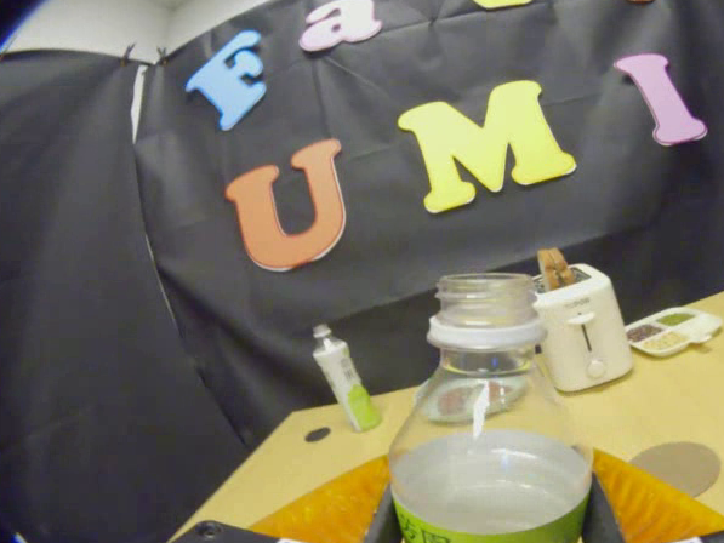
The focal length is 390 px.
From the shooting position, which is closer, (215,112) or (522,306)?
(522,306)

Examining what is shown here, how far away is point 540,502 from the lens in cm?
7.6

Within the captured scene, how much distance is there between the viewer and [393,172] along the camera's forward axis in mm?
840

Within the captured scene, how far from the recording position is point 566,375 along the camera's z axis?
0.457m

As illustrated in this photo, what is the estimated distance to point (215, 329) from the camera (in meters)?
0.936

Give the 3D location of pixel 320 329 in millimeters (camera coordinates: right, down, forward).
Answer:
(-72, 107, 647)

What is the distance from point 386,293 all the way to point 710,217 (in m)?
0.768

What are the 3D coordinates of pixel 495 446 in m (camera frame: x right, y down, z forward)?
(0.032, 0.053, 0.088)

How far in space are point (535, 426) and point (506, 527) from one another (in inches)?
1.35

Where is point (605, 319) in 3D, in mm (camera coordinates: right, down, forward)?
(309, 70, 427)

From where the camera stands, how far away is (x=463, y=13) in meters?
0.805

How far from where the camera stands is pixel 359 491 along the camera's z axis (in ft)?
0.353

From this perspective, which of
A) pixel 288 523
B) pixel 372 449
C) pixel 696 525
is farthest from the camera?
pixel 372 449

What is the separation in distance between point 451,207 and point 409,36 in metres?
0.564

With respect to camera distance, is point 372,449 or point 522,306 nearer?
point 522,306

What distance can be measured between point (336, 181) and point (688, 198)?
2.639 ft

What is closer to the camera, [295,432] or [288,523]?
[288,523]

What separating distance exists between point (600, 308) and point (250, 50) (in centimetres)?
122.2

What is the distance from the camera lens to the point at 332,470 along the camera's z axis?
482mm

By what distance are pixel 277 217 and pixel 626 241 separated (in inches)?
31.08

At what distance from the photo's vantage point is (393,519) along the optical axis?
0.096 meters

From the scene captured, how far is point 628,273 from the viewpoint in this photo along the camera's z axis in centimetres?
67.8

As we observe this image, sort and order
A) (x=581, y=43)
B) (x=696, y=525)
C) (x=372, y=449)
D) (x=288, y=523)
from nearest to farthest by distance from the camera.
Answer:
(x=696, y=525), (x=288, y=523), (x=372, y=449), (x=581, y=43)
